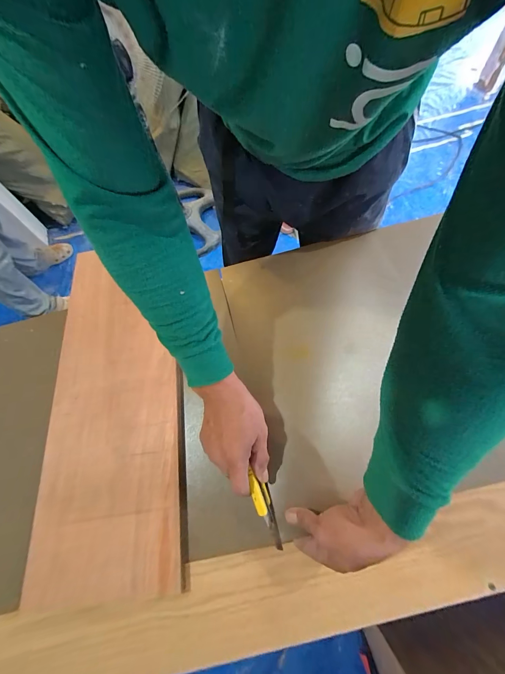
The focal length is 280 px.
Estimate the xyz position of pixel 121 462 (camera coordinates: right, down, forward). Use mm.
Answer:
(-219, 209, 472)

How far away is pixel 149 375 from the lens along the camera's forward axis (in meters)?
0.526

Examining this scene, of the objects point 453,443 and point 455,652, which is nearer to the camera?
point 453,443

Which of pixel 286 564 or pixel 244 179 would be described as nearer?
pixel 286 564

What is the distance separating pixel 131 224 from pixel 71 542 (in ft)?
1.553

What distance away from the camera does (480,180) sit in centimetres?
17.0

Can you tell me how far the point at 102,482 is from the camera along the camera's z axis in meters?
0.464

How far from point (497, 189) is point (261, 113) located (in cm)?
20.9

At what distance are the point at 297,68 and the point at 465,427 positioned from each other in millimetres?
307

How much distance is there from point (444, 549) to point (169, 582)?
1.307 ft

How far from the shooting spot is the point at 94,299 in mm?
614

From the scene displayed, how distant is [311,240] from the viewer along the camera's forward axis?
66.1 centimetres

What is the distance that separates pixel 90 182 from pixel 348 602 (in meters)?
0.581

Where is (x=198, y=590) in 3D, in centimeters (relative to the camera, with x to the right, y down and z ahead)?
(-7.7, 36.2, 40.6)

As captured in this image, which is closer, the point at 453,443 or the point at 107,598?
the point at 453,443

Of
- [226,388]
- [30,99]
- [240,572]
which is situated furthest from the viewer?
[240,572]

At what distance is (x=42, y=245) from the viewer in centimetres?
159.3

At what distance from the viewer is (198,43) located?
0.204 metres

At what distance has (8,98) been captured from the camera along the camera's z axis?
0.233 m

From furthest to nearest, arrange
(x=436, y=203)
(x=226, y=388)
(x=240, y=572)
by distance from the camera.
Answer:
(x=436, y=203) → (x=240, y=572) → (x=226, y=388)

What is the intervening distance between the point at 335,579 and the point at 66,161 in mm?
581

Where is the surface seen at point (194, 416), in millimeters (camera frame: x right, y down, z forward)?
(-106, 145, 521)

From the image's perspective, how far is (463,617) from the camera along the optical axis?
456 millimetres
